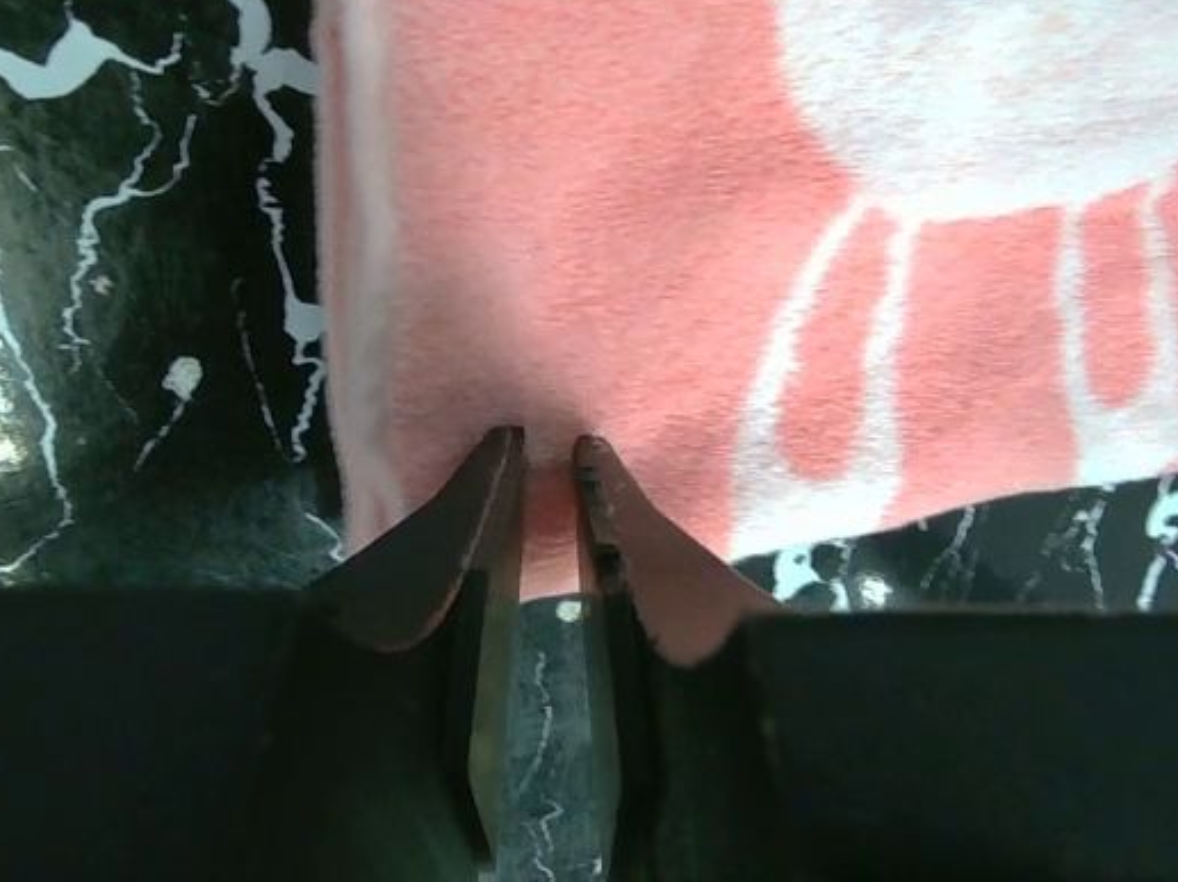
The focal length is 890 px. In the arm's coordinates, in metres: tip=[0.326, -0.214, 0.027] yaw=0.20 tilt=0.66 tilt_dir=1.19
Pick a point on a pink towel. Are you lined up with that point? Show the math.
Pink towel: at (796, 153)
Spot straight below the gripper: (547, 458)
Gap right in the image ≈ 0.039 m
Gap up in the image ≈ 0.049 m
Image right, in the arm's axes = (cos(yaw), sin(yaw)) = (cos(0.20), sin(0.20)) = (0.980, 0.199)
Image up, in the arm's axes = (-sin(yaw), cos(yaw)) = (-0.199, 0.980)
Move = gap right * image right + gap up * image up = 0.039 * (0.980, 0.199) + 0.049 * (-0.199, 0.980) = (0.028, 0.056) m
Goal = tip + move = (0.326, -0.214) + (0.028, 0.056) = (0.354, -0.158) m
Distance to move = sqrt(0.028^2 + 0.056^2) = 0.063 m
Lined up (within 0.02 m)? 0.063 >= 0.02, so no
